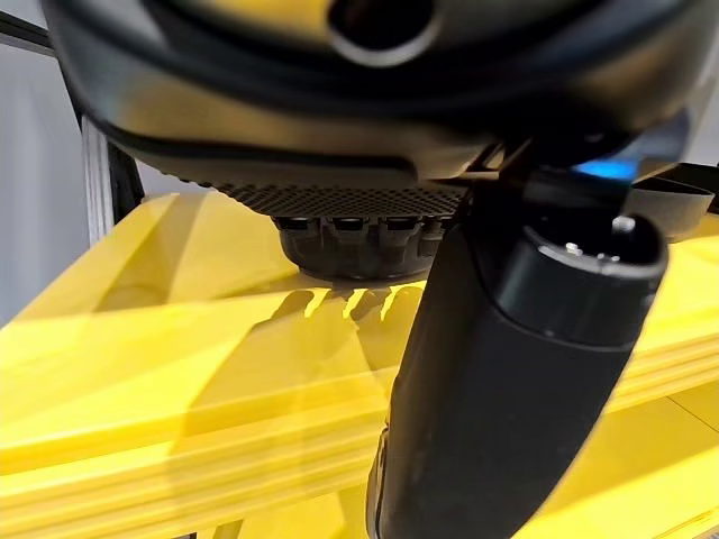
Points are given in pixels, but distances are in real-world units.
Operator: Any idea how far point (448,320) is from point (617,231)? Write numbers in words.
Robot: three centimetres
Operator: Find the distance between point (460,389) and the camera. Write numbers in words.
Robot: seven centimetres
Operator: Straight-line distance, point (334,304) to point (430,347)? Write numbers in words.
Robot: nine centimetres
